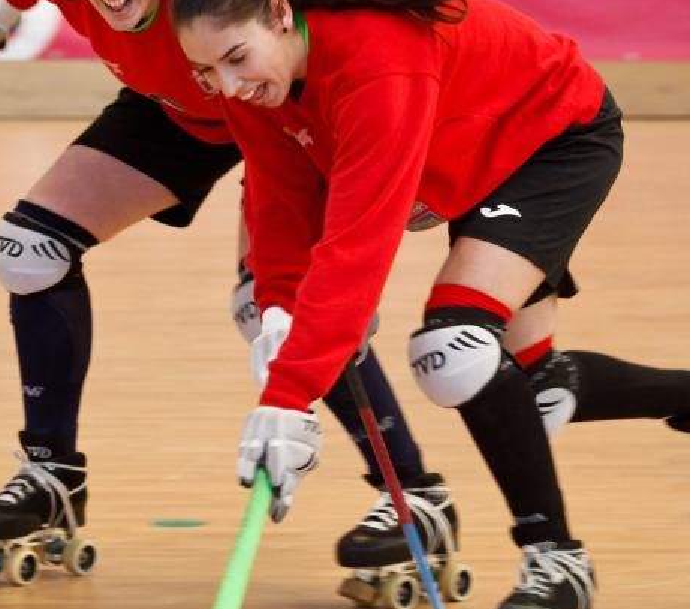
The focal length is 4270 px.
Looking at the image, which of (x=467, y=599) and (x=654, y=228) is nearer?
(x=467, y=599)

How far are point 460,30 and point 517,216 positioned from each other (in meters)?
0.29

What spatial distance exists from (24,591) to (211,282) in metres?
5.46

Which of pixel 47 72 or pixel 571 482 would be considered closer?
pixel 571 482

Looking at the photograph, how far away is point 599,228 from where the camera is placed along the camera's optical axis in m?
14.1

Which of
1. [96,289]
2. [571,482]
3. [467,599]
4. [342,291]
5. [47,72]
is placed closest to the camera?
[342,291]

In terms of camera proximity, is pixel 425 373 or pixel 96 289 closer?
pixel 425 373

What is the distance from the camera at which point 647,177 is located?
15921 millimetres

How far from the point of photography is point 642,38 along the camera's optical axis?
61.3ft

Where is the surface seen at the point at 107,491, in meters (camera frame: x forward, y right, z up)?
(8.32, -0.46, -0.36)

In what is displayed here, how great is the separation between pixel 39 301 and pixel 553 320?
939 millimetres

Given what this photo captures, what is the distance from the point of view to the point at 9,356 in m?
10.6

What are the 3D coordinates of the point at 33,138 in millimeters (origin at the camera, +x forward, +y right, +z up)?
(17700, -1291, 689)

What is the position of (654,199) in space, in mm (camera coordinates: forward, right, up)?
(14974, 1084, 366)

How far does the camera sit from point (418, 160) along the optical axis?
5739 millimetres

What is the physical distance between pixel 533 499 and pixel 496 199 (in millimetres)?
451

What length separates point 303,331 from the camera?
5.56 m

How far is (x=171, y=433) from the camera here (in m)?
9.17

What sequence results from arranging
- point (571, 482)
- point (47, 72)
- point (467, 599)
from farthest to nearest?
point (47, 72) → point (571, 482) → point (467, 599)

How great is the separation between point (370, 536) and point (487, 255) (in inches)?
32.8

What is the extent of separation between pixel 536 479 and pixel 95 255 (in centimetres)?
734

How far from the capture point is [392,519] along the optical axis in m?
7.02

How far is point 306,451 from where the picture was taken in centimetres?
547
